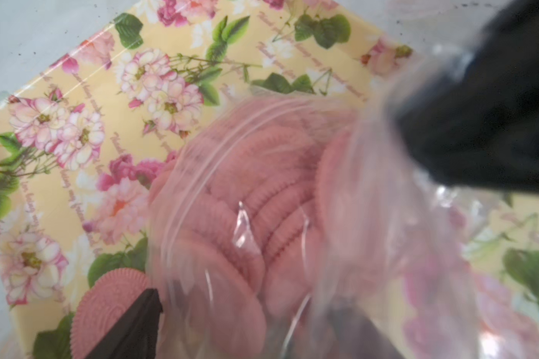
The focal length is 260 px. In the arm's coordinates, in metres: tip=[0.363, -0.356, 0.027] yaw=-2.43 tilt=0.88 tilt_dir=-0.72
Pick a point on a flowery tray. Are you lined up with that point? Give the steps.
Flowery tray: pixel (73, 145)
Spot straight below the gripper: (252, 300)
Gap right in the image ≈ -0.110 m
Gap up in the image ≈ 0.078 m
Image right, in the arm's axes = (cos(yaw), sin(yaw)) = (cos(-2.43), sin(-2.43)) = (-0.757, -0.653)
Image up, in the arm's axes = (-sin(yaw), cos(yaw)) = (0.653, -0.757)
Move = gap right * image right + gap up * image up = -0.110 * (-0.757, -0.653) + 0.078 * (0.653, -0.757) = (0.134, 0.013) m
New position = tip + move = (0.363, -0.356) + (0.134, 0.013) = (0.497, -0.343) m
Length of the move = sqrt(0.134^2 + 0.013^2) = 0.135 m
Lined up (within 0.02 m)? 0.135 >= 0.02, so no
